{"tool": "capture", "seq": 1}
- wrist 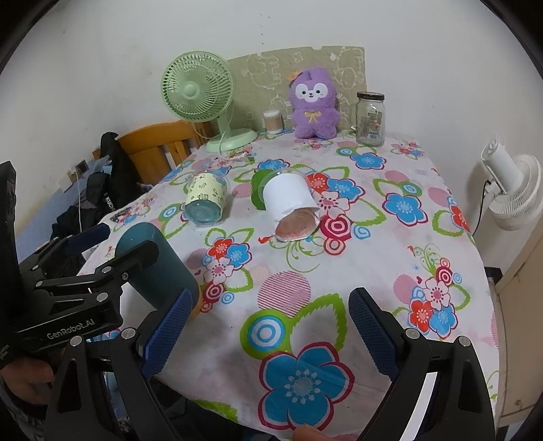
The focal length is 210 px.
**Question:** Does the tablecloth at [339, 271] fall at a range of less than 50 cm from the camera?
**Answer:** Yes.

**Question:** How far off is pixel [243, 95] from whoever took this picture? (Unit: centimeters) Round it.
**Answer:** The depth of pixel [243, 95] is 60 cm.

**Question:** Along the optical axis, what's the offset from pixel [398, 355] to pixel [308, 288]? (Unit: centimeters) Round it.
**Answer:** Pixel [308, 288] is farther from the camera than pixel [398, 355] by 16 cm.

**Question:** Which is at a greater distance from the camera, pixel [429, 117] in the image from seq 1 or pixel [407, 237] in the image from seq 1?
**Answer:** Looking at pixel [429, 117] in the image from seq 1 and pixel [407, 237] in the image from seq 1, the one further back is pixel [429, 117] in the image from seq 1.

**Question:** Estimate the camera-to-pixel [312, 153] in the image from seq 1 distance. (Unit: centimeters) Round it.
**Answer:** The distance between the lens and pixel [312, 153] in the image from seq 1 is 47 cm.

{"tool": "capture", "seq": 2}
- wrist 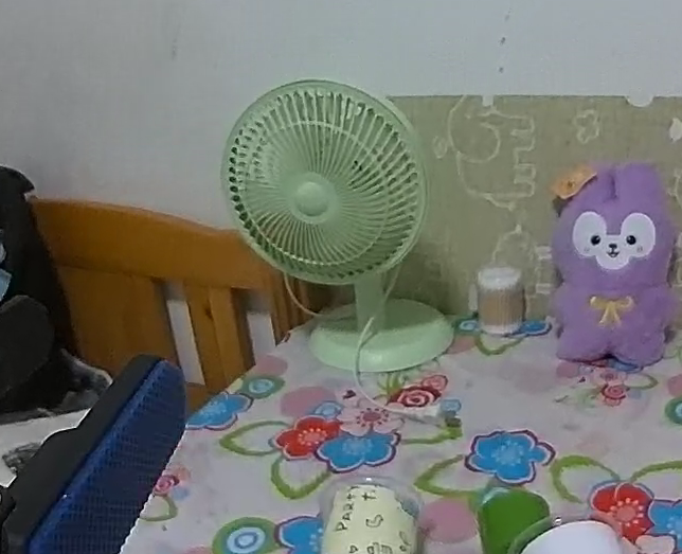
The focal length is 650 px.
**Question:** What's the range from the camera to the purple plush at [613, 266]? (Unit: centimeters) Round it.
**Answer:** The purple plush at [613, 266] is at a depth of 65 cm.

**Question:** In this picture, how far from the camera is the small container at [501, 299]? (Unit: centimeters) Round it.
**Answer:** Relative to the camera, the small container at [501, 299] sits at a depth of 77 cm.

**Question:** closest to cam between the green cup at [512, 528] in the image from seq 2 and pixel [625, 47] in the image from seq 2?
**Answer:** Between pixel [625, 47] in the image from seq 2 and the green cup at [512, 528] in the image from seq 2, the nearer to the camera turns out to be the green cup at [512, 528] in the image from seq 2.

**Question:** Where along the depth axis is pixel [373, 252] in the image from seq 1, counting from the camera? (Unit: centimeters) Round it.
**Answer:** The distance between the lens and pixel [373, 252] in the image from seq 1 is 24 cm.

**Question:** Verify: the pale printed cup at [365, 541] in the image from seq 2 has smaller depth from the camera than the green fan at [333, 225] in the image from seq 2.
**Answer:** Yes.

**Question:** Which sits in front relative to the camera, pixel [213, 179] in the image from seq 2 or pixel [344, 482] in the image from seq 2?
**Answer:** Out of pixel [213, 179] in the image from seq 2 and pixel [344, 482] in the image from seq 2, closest to the camera is pixel [344, 482] in the image from seq 2.

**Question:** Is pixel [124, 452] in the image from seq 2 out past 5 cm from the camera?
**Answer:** Yes.

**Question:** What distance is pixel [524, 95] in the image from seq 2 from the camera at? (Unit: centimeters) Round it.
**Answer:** The distance between the lens and pixel [524, 95] in the image from seq 2 is 72 cm.

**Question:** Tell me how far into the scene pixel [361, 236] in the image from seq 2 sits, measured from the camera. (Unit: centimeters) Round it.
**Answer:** The estimated depth of pixel [361, 236] in the image from seq 2 from the camera is 65 cm.

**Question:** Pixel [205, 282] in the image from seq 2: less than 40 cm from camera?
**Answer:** No.

